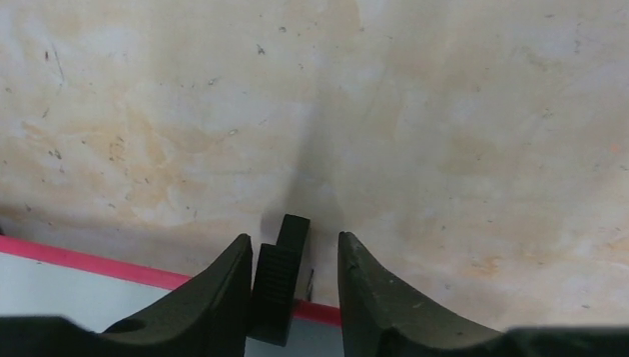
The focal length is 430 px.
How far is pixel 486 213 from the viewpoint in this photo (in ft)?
0.454

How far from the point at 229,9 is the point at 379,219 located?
0.081m

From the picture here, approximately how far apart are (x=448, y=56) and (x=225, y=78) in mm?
61

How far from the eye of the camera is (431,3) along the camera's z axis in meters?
0.103

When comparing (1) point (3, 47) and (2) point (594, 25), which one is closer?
(2) point (594, 25)

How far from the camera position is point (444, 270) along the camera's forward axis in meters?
0.158

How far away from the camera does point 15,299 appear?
6.11 inches

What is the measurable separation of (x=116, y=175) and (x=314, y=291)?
0.090 meters

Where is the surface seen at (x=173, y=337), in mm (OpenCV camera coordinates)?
(-21, 23, 62)

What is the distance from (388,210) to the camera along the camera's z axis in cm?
14.4

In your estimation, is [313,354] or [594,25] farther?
[313,354]

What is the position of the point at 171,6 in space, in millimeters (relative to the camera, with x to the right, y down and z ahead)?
(-38, -46, 113)

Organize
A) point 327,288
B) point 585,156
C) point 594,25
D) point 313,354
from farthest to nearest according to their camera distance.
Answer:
point 327,288, point 313,354, point 585,156, point 594,25

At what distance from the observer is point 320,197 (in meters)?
0.146

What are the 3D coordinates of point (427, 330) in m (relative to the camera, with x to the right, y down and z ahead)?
(0.020, 0.027, 0.076)

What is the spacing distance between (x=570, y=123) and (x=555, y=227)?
3.8 centimetres

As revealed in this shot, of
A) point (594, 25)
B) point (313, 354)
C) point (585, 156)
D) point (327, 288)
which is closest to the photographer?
point (594, 25)

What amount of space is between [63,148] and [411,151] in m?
0.123

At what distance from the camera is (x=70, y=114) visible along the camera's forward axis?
14.2 centimetres

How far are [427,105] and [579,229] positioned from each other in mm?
65

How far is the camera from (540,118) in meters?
0.116

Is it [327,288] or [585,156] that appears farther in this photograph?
[327,288]

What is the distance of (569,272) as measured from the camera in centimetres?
14.8
